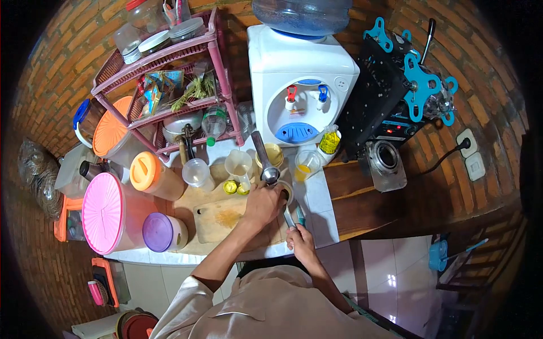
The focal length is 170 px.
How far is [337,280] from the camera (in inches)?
47.95

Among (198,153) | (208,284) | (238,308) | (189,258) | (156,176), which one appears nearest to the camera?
(238,308)

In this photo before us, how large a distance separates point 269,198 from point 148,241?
1.463ft

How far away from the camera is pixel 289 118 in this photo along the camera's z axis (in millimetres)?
631

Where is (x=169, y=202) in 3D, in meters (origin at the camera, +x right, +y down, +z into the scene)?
(-0.421, 0.124, 0.645)

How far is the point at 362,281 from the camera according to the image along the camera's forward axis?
3.791 ft

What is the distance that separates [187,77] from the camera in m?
0.52

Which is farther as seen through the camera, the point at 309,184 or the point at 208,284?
the point at 309,184

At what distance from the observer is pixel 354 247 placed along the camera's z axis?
1.30 metres

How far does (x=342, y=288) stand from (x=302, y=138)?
53.06 inches

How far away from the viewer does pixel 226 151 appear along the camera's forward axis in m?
0.74

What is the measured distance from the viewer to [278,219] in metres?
0.64

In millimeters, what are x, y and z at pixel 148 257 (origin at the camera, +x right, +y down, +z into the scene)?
(-523, 368, 562)

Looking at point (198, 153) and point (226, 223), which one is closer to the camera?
point (226, 223)

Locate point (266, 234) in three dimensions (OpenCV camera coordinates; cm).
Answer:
(-0.7, 23.0, 62.7)

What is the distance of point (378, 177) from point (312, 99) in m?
0.35

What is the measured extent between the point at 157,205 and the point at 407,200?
112.3 cm

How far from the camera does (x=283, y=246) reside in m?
0.59

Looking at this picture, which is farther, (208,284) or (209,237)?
(209,237)

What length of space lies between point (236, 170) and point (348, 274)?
51.90 inches

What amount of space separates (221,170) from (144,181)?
0.33m

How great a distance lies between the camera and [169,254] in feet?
1.88

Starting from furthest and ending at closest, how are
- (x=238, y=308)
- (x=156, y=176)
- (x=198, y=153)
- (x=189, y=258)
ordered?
(x=198, y=153) → (x=189, y=258) → (x=156, y=176) → (x=238, y=308)
